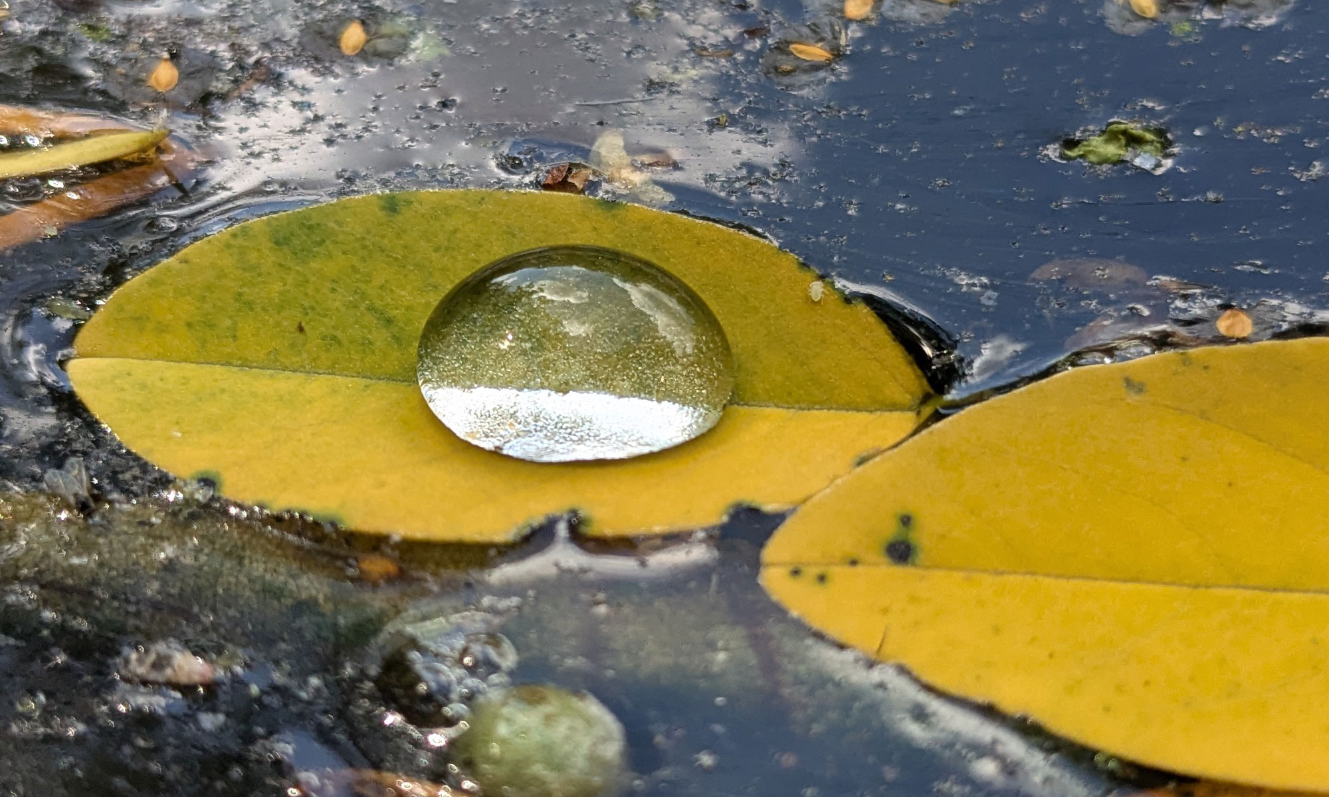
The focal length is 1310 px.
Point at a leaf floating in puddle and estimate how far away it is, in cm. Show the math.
Location: (361, 424)
Edges: (76, 351), (926, 390)
Apparent size = √((926 - 76)² + (390 - 351)²) = 851 px
True size ≈ 2.4 cm
Distance from the camera = focal length × true size / apparent size = 1310 × 2.4 / 851 = 3.7 cm
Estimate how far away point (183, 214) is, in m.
0.04
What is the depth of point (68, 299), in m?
0.04
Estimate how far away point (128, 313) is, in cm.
3.7
